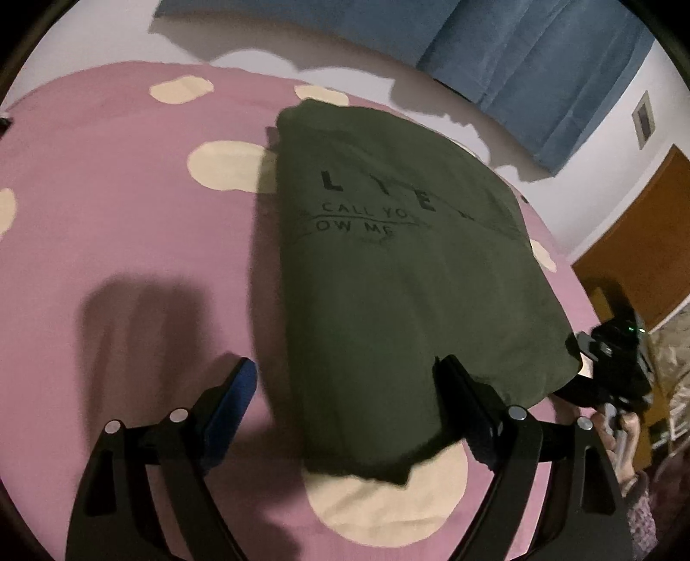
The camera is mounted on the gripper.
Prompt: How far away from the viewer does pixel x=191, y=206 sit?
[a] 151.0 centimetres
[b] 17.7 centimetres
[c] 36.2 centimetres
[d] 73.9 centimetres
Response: [b] 17.7 centimetres

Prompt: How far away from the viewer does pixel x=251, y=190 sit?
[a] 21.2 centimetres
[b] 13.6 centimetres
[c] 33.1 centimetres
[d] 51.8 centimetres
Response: [a] 21.2 centimetres

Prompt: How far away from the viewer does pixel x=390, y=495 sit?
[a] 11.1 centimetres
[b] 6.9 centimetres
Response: [a] 11.1 centimetres

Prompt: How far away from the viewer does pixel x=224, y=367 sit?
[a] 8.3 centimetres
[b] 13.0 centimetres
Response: [b] 13.0 centimetres

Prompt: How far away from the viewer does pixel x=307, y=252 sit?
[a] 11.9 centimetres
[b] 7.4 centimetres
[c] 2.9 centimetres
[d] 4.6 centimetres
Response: [a] 11.9 centimetres

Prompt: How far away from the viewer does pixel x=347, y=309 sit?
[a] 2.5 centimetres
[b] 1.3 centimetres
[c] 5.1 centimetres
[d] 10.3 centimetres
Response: [d] 10.3 centimetres

